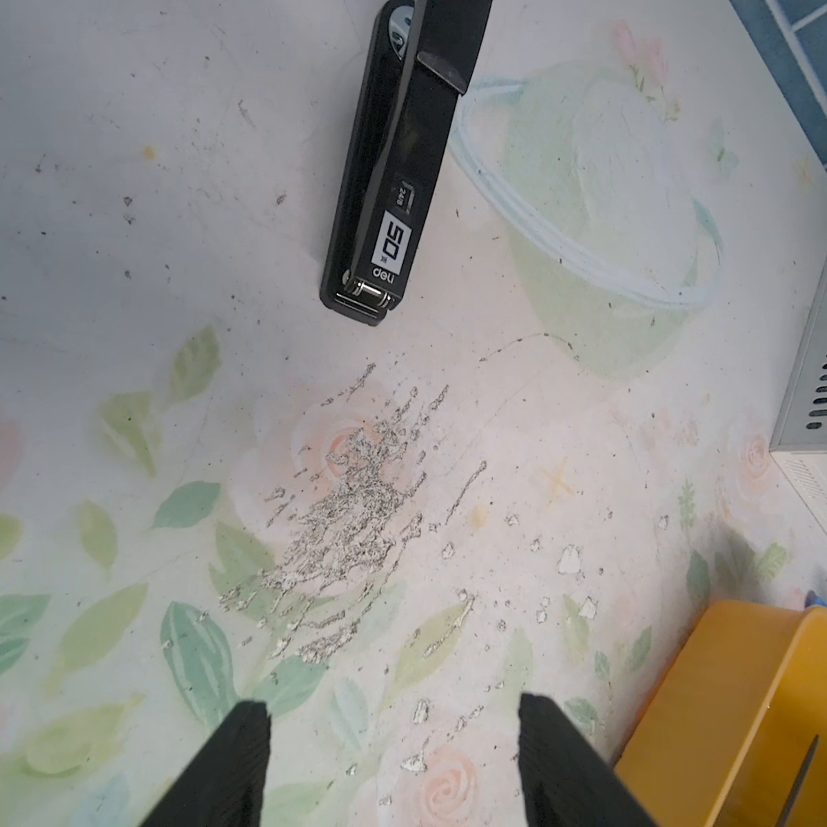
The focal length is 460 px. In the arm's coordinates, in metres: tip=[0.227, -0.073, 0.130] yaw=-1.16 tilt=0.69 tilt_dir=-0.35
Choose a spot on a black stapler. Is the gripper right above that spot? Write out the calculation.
Black stapler: pixel (428, 36)
Going straight down, the gripper lands at: (256, 562)
Gap right in the picture ≈ 0.052 m
Gap up in the picture ≈ 0.194 m
Picture right, in the arm's axes = (cos(yaw), sin(yaw)) = (cos(-1.16), sin(-1.16)) = (0.399, -0.917)
Picture up, in the arm's axes = (-sin(yaw), cos(yaw)) = (0.917, 0.399)
Move = gap right × picture right + gap up × picture up = 0.052 × (0.399, -0.917) + 0.194 × (0.917, 0.399) = (0.199, 0.030) m
New position = tip + move = (0.227, -0.073) + (0.199, 0.030) = (0.426, -0.043) m
Distance to move = √(0.199² + 0.030²) = 0.201 m
Lined up (within 0.02 m)? 0.201 ≥ 0.02, so no
